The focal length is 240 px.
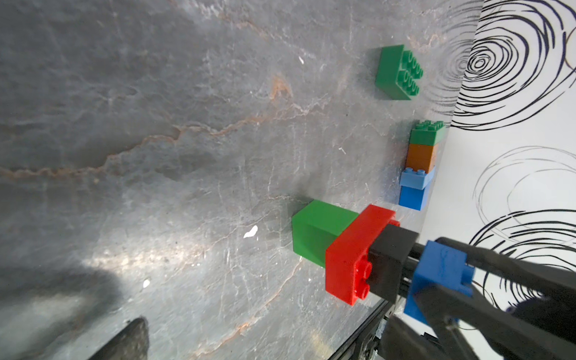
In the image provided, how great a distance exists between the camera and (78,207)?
0.08 meters

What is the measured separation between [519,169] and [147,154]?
0.78m

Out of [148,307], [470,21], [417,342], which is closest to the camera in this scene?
[417,342]

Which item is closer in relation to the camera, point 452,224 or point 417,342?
point 417,342

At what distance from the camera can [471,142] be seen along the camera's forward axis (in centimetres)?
66.2

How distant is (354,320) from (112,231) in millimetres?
370

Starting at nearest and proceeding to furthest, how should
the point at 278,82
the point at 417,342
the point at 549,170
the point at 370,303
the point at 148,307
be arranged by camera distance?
the point at 417,342 → the point at 148,307 → the point at 278,82 → the point at 370,303 → the point at 549,170

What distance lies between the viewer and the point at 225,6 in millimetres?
108

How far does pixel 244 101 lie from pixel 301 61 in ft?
0.17

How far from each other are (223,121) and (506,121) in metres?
0.75

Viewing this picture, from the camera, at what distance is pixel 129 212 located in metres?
0.09

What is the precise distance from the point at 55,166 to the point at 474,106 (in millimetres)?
813

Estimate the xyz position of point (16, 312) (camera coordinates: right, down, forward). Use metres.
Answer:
(-0.088, 0.040, 0.068)

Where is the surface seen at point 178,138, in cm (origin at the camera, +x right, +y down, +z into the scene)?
(-4.7, -1.6, 10.2)

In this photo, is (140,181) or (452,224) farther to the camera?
(452,224)

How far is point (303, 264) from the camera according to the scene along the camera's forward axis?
0.21 metres

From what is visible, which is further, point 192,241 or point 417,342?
point 192,241

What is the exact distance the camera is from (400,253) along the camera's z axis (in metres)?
0.15

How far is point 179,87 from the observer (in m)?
0.10

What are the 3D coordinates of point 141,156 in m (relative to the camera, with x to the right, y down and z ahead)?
(-0.058, -0.009, 0.091)

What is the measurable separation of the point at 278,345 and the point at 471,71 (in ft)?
2.49

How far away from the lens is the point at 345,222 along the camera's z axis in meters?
0.17

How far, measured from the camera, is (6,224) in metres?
0.06
